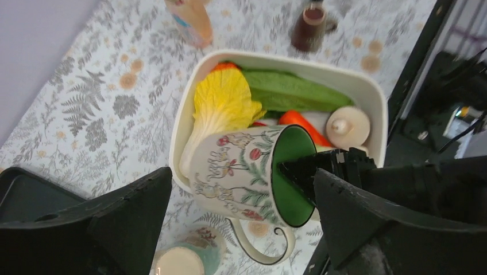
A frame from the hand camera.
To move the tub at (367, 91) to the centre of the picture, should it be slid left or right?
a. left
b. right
a.

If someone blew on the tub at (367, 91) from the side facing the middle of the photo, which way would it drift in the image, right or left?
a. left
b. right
b.

